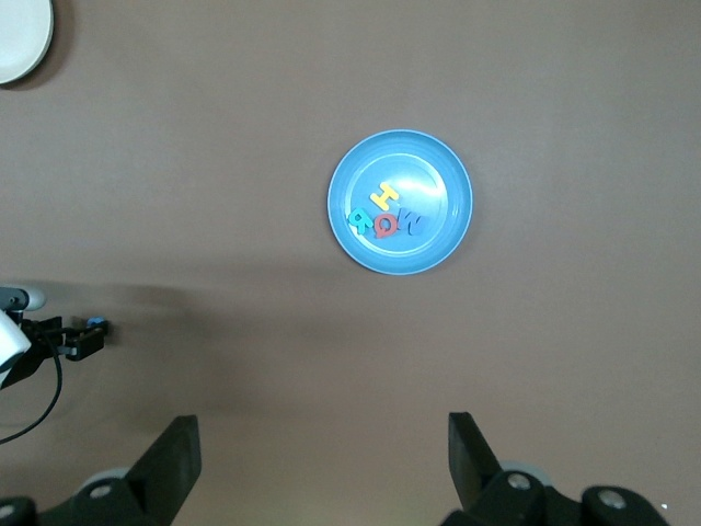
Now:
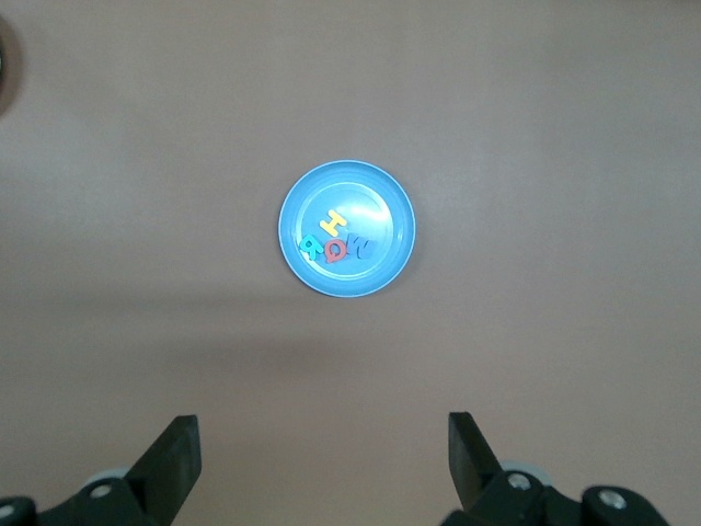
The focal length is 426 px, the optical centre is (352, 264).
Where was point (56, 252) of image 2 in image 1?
[105, 215]
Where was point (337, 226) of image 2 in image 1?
[389, 199]
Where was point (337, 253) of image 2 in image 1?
[388, 228]
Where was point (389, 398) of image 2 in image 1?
[432, 380]
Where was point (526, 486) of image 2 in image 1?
on the gripper
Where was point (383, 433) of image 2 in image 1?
[424, 415]
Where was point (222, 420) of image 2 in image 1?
[263, 391]
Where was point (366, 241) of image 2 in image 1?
[418, 217]
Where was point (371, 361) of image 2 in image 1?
[416, 341]
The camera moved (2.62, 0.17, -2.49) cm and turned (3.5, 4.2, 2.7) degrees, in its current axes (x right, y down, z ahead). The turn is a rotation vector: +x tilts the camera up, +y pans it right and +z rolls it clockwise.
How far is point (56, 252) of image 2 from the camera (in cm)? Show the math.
Same point in image 1: (105, 215)
Lens distortion: small
Without the rotation = (105, 215) rotated by (-3.5, -4.2, -2.7) degrees = (61, 252)
Shift in x = 61 − 56 = 5 px, too small to triangulate
Depth ≈ 63.6 cm
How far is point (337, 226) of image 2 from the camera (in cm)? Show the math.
Same point in image 1: (389, 199)
Lens distortion: small
Without the rotation = (389, 199) rotated by (-3.5, -4.2, -2.7) degrees = (355, 225)
Shift in x = 355 − 337 = 18 px
Pixels from centre = 355 − 352 = 3 px
Depth = (focal length × move right − pixels from centre × move ahead) ÷ shift = (426 × 2.62 − 3 × (-2.49)) ÷ 18 = (1116.12 − (-7.47)) ÷ 18 = 1123.59 ÷ 18 = 62.4 cm
